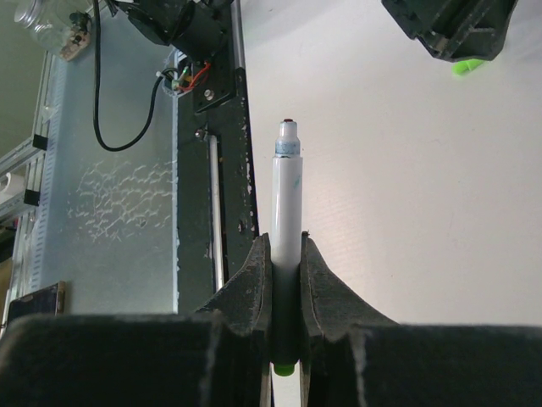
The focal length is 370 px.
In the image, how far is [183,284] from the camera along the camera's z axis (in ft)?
1.453

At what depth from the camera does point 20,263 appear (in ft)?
2.306

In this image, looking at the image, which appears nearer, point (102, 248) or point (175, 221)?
point (175, 221)

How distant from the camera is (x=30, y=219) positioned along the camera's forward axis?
2.373 feet

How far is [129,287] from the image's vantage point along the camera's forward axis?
0.501 meters

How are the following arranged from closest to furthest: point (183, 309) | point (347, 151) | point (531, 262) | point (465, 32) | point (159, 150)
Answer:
point (465, 32) → point (531, 262) → point (347, 151) → point (183, 309) → point (159, 150)

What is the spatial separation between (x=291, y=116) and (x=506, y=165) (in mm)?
226

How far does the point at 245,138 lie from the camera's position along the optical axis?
44.8 cm

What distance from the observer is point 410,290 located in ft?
0.972

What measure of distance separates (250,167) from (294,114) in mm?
79

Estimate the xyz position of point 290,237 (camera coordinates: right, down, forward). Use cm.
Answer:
(0.6, 1.0, 10.6)

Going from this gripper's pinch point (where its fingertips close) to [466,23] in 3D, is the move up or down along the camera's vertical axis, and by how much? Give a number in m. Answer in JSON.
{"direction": "up", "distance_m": 0.131}

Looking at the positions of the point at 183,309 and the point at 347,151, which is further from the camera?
the point at 183,309

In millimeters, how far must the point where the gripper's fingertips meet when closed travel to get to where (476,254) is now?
198

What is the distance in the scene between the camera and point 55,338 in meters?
0.034

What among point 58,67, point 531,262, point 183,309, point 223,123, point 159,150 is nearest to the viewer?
point 531,262

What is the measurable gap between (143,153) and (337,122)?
1.041ft

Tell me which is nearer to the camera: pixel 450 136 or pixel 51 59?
pixel 450 136

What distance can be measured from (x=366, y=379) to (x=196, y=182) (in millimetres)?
457

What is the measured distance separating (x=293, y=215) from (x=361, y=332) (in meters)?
0.074

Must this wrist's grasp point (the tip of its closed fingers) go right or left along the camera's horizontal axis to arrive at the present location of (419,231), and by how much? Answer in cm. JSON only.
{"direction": "right", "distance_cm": 11.9}

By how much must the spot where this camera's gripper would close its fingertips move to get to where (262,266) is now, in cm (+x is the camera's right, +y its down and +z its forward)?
(-0.9, 0.1, -4.2)

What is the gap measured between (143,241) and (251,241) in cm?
18.3

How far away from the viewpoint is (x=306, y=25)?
44.1 centimetres

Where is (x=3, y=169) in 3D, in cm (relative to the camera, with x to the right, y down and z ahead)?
(-58.4, -7.5, 82.6)

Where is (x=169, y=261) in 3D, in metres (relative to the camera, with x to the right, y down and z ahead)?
(-0.126, 0.073, 0.466)

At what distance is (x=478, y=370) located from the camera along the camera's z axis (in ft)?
0.100
